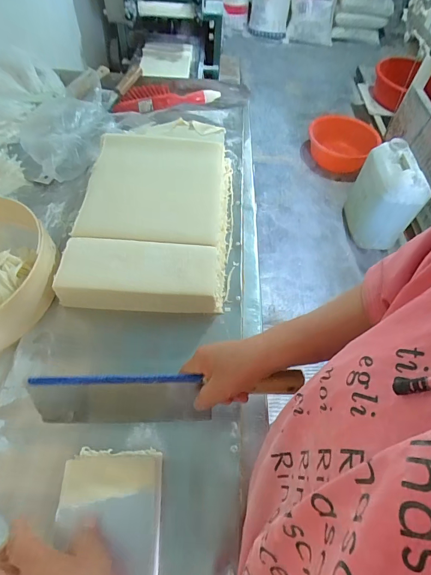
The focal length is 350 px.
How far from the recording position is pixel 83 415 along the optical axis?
44.3 centimetres

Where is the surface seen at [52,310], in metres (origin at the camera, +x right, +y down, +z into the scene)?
(-0.267, 0.037, 0.564)

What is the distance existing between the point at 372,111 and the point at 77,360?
2.288 meters

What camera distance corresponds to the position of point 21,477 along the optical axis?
1.434 ft

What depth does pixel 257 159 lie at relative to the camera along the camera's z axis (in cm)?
193.5

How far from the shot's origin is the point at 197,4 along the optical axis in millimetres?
1640

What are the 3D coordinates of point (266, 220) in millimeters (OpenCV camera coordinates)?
(247, -323, 1673)

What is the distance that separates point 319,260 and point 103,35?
5.276 feet

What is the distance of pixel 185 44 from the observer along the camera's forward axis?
1.831 metres

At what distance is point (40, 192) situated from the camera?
742 millimetres

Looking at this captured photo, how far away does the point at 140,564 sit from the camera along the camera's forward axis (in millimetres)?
352

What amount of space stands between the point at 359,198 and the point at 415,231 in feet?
1.035

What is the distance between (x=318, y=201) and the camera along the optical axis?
1.837 meters

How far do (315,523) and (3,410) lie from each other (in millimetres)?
445

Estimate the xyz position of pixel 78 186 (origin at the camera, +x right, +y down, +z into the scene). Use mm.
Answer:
(-296, -219, 749)

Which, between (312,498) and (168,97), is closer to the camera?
(312,498)

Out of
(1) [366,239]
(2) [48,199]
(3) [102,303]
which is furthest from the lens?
(1) [366,239]

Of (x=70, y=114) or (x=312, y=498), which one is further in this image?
(x=70, y=114)

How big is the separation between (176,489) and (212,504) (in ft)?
0.162

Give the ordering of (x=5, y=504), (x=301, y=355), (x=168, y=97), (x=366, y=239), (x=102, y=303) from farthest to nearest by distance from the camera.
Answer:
(x=366, y=239)
(x=168, y=97)
(x=102, y=303)
(x=5, y=504)
(x=301, y=355)

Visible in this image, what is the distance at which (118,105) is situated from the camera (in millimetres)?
858

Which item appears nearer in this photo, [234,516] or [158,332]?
[234,516]

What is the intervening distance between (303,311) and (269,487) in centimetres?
126.2
